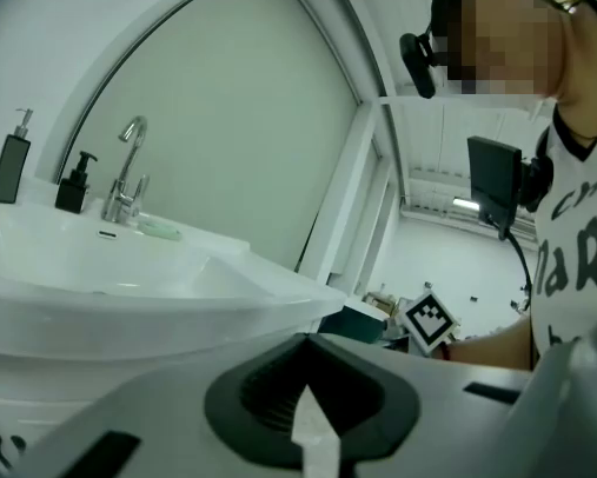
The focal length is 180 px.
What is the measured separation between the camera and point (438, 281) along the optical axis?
3117 millimetres

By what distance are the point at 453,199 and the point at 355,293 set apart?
238.1 centimetres

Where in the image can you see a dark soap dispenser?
[12,163]

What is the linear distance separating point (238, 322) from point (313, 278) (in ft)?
4.20

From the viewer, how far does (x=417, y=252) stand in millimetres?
3430

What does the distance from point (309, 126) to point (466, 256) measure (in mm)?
4145

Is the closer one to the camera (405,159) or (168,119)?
(168,119)

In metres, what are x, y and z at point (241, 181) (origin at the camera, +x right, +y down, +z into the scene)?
(-0.294, -0.298, 0.889)

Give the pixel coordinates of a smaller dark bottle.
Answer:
(74, 180)

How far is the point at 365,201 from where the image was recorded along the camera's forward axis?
2.26 meters

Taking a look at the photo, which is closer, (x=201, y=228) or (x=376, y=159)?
(x=201, y=228)

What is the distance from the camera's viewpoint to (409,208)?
3.51m

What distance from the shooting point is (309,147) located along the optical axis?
120.5 cm

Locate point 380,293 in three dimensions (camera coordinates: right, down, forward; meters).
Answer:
(1.386, 0.920, 2.726)

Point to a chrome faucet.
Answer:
[114,203]

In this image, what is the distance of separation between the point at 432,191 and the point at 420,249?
1.30 metres

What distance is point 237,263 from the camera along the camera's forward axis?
0.53 m

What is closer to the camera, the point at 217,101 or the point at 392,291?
the point at 217,101

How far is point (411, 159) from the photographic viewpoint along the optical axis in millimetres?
2404

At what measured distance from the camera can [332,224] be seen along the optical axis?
4.734 feet
